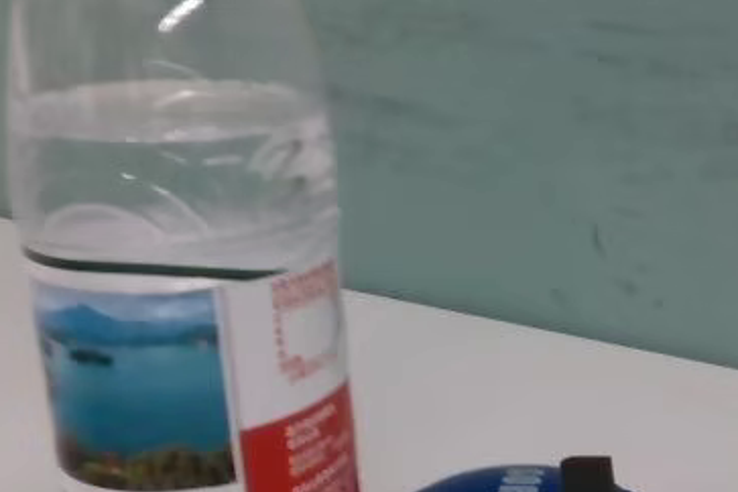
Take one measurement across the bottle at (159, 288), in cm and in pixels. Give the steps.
Real size ~ 5.9 cm
Endpoints: (34, 298), (338, 275)
Size in pixels = sqrt((338 - 34)**2 + (298 - 275)**2) = 305 px
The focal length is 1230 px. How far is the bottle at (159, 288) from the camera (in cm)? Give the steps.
Distance = focal length * real size / size in pixels = 1230 * 5.9 / 305 = 23.8 cm
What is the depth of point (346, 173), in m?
0.615
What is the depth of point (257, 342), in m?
0.241
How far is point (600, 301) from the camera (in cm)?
54.8
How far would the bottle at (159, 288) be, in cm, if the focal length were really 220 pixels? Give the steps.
Distance = focal length * real size / size in pixels = 220 * 5.9 / 305 = 4.3 cm
